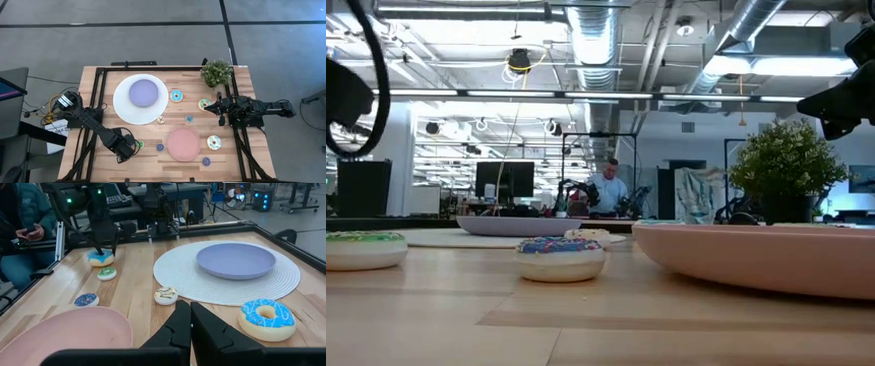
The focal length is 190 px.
> Is the surface at (x=270, y=362) nearer to the camera than the blue donut located at (x=101, y=258), or the other way round?
The surface at (x=270, y=362).
> Need to know the nearer one: the surface at (x=290, y=209) or the surface at (x=186, y=193).
The surface at (x=186, y=193).
> Can you tell how much farther the camera is from the surface at (x=318, y=204) than from the surface at (x=138, y=201)?
Roughly 300.7 cm.
> For my depth test, please say which of the surface at (x=211, y=241) and the surface at (x=167, y=327) is the farther object.
The surface at (x=211, y=241).
> How long would a straight line from the surface at (x=290, y=209) to the blue donut located at (x=101, y=258) be?
Roughly 475.6 cm.
> I'm wondering how far the surface at (x=138, y=201) is from the surface at (x=186, y=193).
Roughly 30.7 cm.
